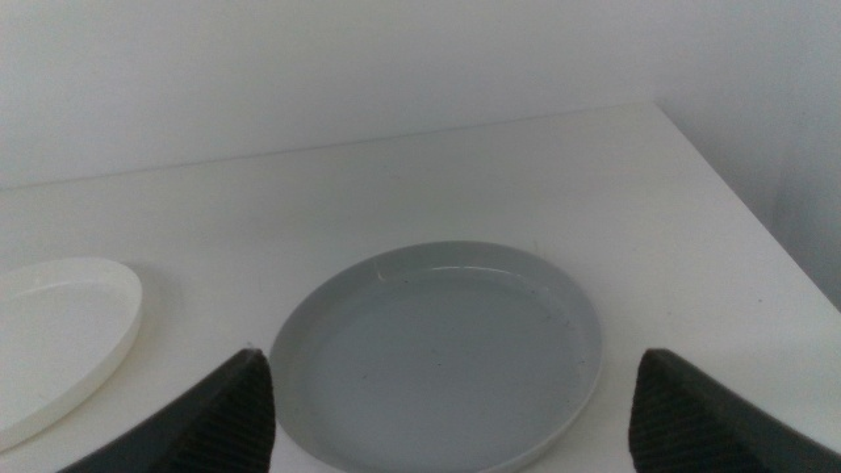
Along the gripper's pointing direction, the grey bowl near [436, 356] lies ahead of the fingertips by 19.6 centimeters.
